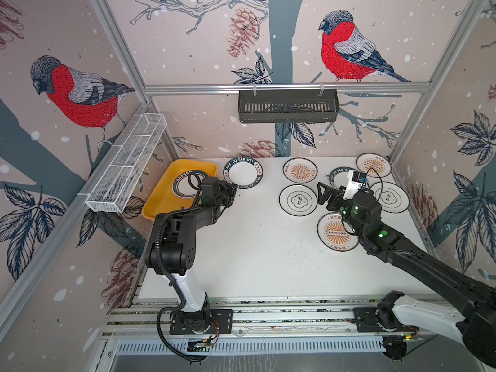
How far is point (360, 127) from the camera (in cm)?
112.9
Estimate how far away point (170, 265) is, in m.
0.491
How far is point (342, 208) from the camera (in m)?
0.672
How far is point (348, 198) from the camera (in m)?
0.691
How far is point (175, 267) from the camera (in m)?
0.493
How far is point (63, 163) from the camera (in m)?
0.612
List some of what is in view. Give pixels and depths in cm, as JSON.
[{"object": "black hanging basket", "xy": [270, 108], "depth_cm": 107.2}, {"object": "white wire basket", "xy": [116, 181], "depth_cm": 73.5}, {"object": "aluminium frame post", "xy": [156, 108], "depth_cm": 101.2}]
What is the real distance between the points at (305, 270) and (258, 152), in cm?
65.3
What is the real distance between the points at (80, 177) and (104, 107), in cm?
25.5
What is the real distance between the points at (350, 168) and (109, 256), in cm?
109.4
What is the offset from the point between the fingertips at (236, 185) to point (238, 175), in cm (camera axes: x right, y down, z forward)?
0.1, -4.6, 3.7
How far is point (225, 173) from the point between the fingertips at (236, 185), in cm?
8.1
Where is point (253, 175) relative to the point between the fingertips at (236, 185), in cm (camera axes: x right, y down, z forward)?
7.0, -4.3, 3.6
